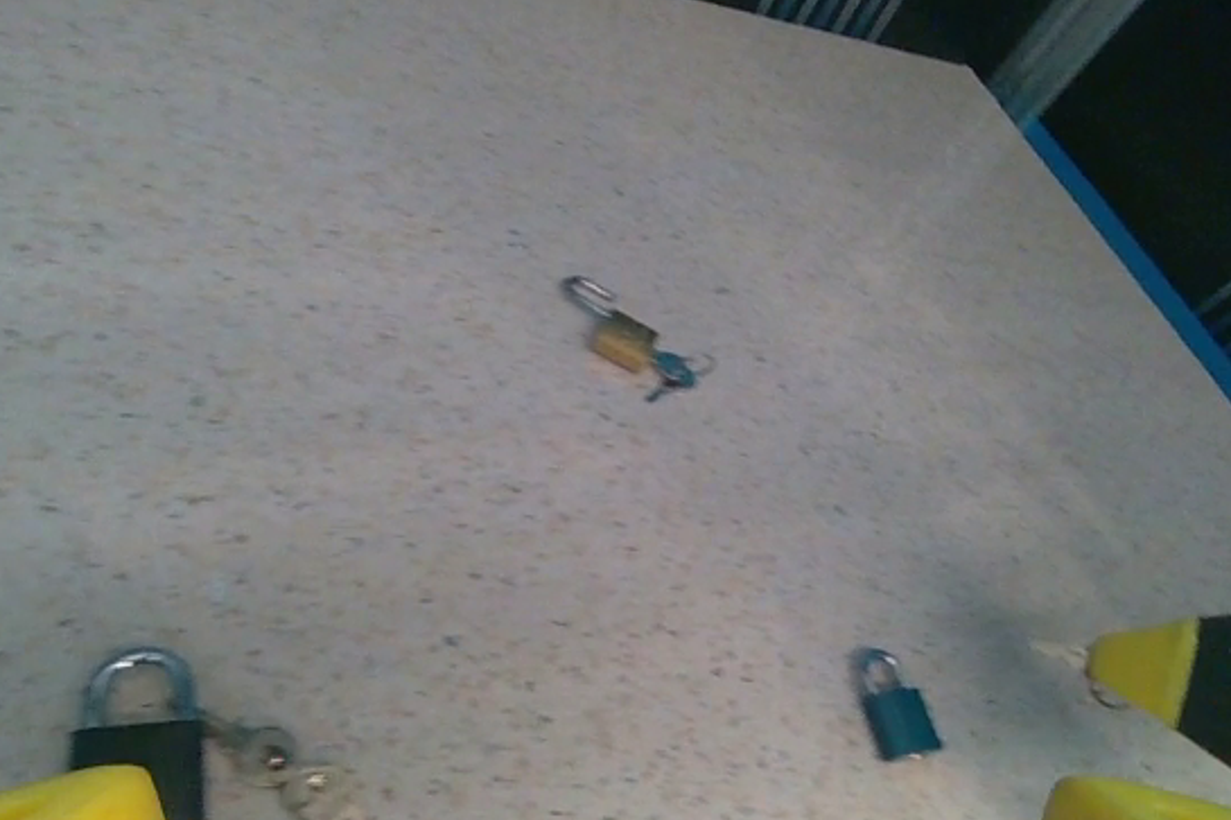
Operator: Reading the image from its left edge, does the black padlock near (141, 739) come later than the teal padlock near (902, 710)?
Robot: no
Operator: Scanning the photo from the right edge inward, does the teal padlock near (902, 710) show up later than the black padlock near (141, 739)?
Robot: no
Operator: With view-space z negative in front of the camera, would the teal padlock near (902, 710) or the black padlock near (141, 739) have a z of greater magnitude? Answer the black padlock near (141, 739) or the teal padlock near (902, 710).
Robot: the teal padlock
Operator: If the camera fired its flash, would the teal padlock near (902, 710) catch less of that light than the black padlock near (141, 739)?
Robot: yes
